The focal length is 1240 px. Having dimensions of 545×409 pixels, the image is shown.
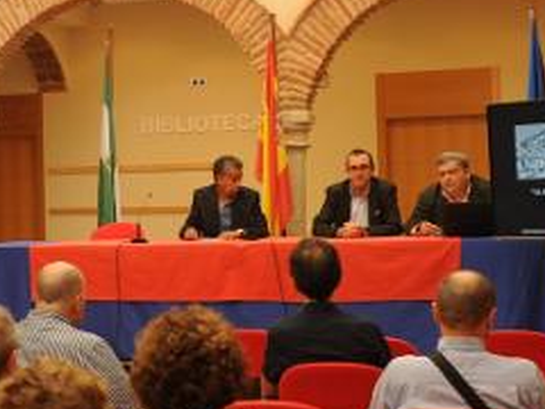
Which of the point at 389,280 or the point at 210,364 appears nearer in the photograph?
the point at 210,364

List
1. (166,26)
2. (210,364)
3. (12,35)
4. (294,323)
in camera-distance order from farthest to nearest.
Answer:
1. (166,26)
2. (12,35)
3. (294,323)
4. (210,364)

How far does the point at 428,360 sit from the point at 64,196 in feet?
31.7

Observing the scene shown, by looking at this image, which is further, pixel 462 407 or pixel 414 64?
pixel 414 64

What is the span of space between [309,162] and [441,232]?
4950 mm

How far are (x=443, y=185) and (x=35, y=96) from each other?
6.59 m

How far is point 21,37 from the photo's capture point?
10.9 m

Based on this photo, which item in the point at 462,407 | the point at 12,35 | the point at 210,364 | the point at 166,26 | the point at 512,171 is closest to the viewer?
the point at 210,364

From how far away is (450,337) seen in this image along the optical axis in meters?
3.81

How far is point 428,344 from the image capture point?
7.08 m

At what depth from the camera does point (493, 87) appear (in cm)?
1182

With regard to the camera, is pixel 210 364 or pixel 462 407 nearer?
pixel 210 364

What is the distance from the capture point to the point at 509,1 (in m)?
11.8

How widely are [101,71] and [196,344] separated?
10.4 meters

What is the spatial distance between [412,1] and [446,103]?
1032 millimetres

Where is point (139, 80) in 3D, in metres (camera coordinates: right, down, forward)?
(-1.37, -1.28, 12.74)

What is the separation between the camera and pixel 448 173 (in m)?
7.54

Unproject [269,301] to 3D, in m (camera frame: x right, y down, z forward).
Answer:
(-0.02, 0.56, 7.32)

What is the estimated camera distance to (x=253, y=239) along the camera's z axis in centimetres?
784

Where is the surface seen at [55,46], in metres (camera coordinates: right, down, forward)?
(-2.27, -1.66, 12.86)

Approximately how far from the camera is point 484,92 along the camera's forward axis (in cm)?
1184

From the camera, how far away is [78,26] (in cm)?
1298

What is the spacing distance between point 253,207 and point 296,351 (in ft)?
12.1
